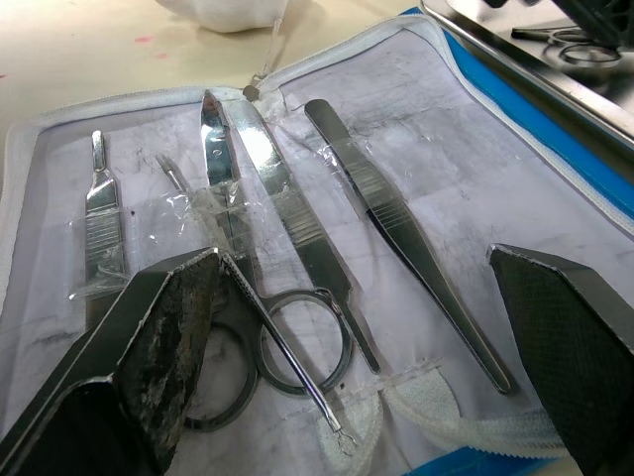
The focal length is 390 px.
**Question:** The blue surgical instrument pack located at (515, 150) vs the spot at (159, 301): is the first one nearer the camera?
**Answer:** no

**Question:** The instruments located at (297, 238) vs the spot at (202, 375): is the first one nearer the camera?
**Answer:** no

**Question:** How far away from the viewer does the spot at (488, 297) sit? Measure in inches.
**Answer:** 4.0 inches

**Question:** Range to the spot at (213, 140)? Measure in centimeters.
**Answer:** 14.4 centimeters

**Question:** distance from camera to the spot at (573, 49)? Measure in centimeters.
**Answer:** 17.9 centimeters

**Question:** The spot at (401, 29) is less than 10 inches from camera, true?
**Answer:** yes

